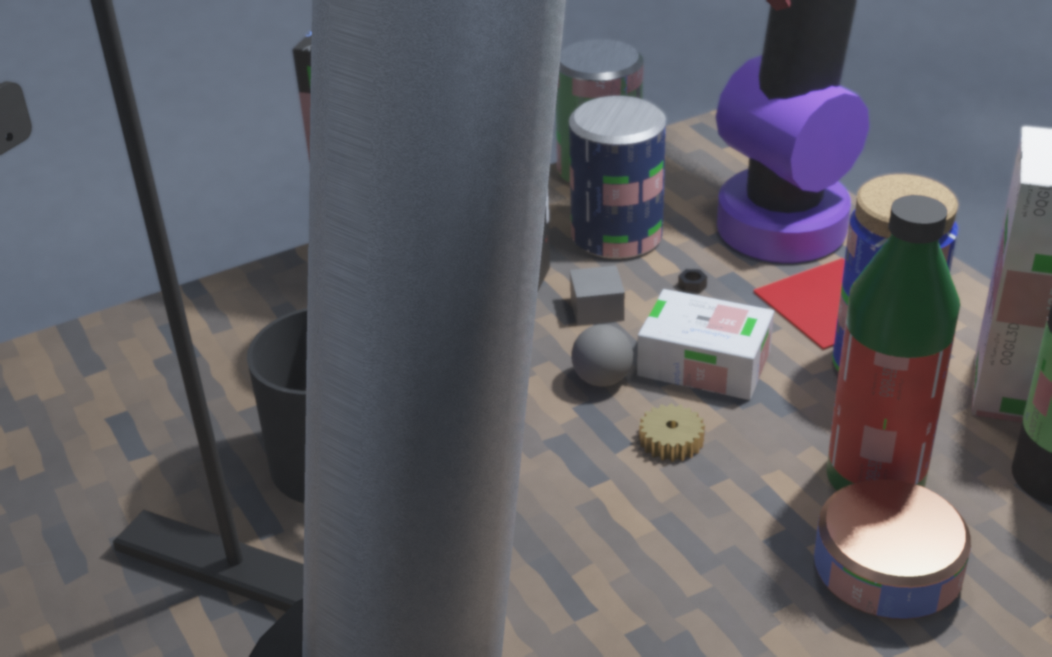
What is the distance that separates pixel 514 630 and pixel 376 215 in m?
0.41

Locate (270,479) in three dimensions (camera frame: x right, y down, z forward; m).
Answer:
(-0.165, 0.098, 0.857)

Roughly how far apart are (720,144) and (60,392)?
23.79 inches

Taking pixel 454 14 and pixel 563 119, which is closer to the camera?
pixel 454 14

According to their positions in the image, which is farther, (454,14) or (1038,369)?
(1038,369)

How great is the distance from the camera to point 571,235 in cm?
107.0

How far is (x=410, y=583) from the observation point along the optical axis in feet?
1.48

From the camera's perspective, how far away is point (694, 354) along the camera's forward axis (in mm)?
898

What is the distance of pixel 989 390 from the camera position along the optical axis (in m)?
0.87

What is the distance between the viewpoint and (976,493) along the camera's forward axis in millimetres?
823

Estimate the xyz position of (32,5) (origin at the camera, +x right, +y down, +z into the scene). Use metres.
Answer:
(-1.459, -0.956, 3.910)

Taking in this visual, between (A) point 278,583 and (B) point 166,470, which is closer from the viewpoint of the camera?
(A) point 278,583

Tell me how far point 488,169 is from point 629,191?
624 millimetres

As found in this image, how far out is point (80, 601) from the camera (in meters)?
0.78

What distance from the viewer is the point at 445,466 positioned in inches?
17.11

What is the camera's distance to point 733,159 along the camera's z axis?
3.839 feet

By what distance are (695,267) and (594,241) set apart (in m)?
0.08
